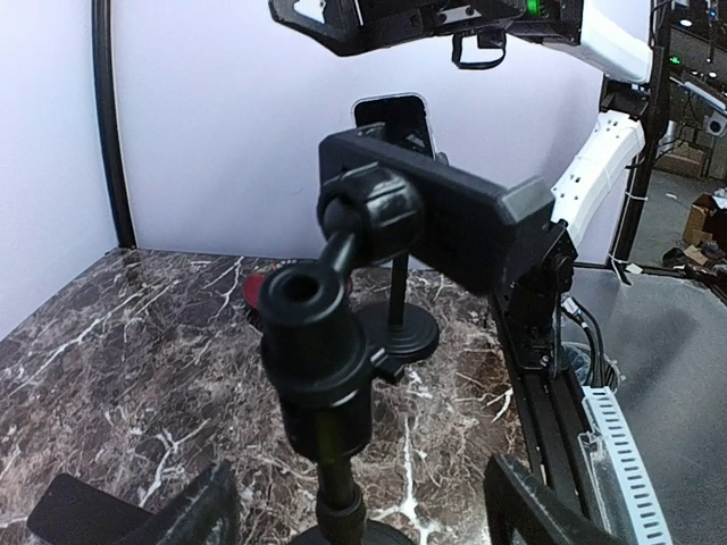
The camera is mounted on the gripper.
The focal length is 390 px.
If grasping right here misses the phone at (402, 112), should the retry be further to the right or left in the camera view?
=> right
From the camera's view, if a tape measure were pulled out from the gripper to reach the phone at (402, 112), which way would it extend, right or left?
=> right
